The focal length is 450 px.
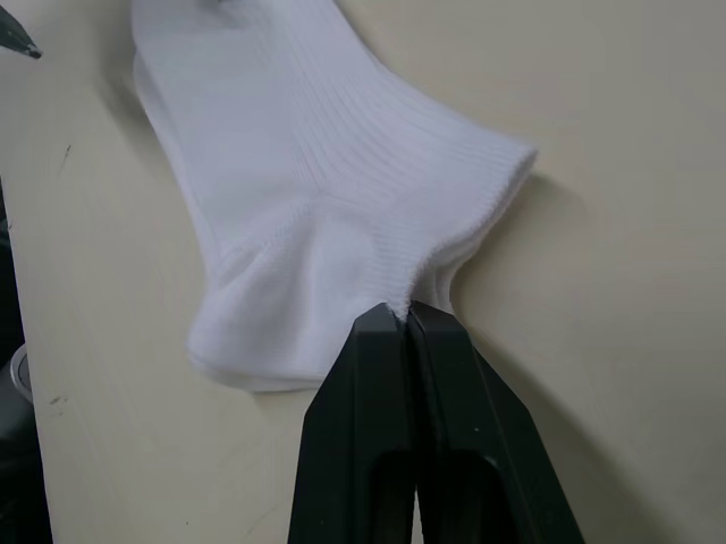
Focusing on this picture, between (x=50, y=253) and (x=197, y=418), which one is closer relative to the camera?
(x=197, y=418)

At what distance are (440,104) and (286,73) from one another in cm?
6.8

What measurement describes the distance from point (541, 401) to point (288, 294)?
0.220ft

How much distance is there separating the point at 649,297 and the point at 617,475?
38mm

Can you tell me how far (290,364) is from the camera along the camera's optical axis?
0.376 feet

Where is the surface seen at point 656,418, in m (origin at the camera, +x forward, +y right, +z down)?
(0.087, 0.058, 0.030)

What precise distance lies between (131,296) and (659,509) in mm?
165

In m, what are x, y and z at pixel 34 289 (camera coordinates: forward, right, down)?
(0.187, -0.140, 0.009)

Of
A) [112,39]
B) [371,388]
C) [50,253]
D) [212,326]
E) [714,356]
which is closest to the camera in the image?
[371,388]

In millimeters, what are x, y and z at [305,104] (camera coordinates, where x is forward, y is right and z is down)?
(156, -20, -58)

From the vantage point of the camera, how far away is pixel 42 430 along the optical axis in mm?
154

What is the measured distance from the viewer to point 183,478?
0.403 feet

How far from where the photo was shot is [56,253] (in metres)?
0.192

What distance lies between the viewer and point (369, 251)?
0.112m

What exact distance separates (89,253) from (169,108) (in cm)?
7.0

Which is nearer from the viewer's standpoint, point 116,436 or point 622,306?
point 622,306

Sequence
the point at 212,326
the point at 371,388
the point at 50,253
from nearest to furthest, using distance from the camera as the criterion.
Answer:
the point at 371,388, the point at 212,326, the point at 50,253

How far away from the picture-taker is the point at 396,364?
0.070m

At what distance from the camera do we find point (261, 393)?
0.121m

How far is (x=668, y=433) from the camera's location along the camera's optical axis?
86 mm

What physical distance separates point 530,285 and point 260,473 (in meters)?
0.083

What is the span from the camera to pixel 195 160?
172 mm

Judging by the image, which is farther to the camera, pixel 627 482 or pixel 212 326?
pixel 212 326
